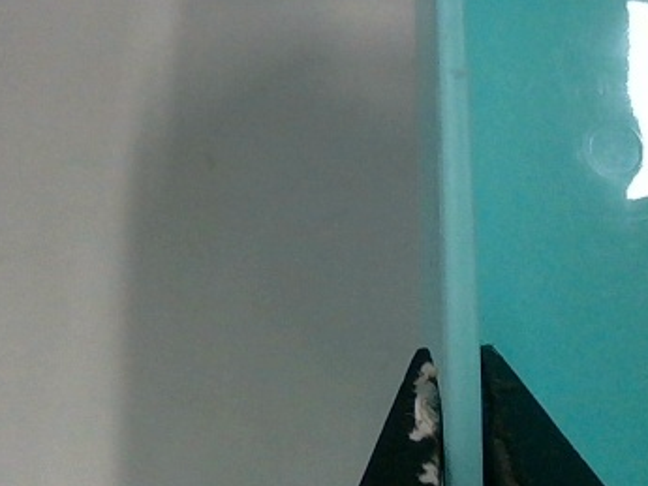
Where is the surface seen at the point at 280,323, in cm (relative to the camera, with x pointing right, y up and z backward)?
(-1.4, -2.6, -25.2)

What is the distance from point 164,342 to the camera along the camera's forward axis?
9.83 inches

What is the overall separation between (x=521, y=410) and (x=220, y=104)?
0.221 m

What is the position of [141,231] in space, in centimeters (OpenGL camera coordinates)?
(-6.1, 0.4, -26.4)

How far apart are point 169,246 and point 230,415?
6.1 centimetres

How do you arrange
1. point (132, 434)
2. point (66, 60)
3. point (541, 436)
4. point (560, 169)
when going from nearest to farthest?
1. point (541, 436)
2. point (560, 169)
3. point (132, 434)
4. point (66, 60)

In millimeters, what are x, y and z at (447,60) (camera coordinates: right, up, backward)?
(16, 23, -93)

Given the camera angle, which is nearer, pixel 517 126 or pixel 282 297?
pixel 517 126

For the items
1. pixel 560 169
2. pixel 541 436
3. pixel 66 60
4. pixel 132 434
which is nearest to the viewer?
pixel 541 436

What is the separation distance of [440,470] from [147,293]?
0.623ft

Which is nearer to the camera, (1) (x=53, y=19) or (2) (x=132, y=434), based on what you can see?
(2) (x=132, y=434)

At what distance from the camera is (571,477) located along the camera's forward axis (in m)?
0.073

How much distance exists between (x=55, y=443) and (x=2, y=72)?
0.138 m

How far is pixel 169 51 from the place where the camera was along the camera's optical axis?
0.290 m

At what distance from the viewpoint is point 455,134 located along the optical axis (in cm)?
9.2

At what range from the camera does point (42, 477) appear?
0.234 metres

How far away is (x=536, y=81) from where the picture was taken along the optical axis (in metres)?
0.199

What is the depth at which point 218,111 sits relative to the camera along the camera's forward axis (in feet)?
0.922

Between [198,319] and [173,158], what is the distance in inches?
2.38

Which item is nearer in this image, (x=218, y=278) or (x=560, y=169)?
(x=560, y=169)

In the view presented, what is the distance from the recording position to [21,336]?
250 mm

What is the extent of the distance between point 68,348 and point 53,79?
103 mm

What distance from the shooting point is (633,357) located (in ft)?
0.605
